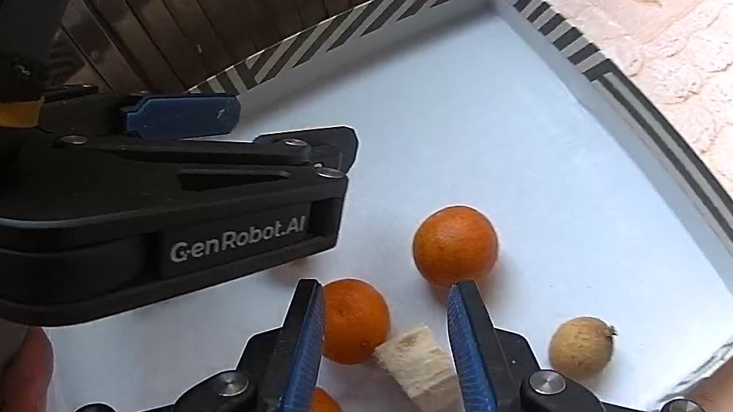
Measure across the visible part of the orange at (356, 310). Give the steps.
Physical size ≈ 3.1 cm
Endpoints: (355, 364), (357, 280)
Size in pixels = √((357 − 355)² + (364 − 280)²) = 84 px
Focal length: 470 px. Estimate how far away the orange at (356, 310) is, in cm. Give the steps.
Depth = focal length × physical size / size in pixels = 470 × 3.1 / 84 = 17.3 cm
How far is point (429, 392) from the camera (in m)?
0.139
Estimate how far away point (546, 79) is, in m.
0.227
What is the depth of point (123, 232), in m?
0.064
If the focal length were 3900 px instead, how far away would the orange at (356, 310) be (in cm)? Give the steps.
Depth = focal length × physical size / size in pixels = 3900 × 3.1 / 84 = 143.9 cm
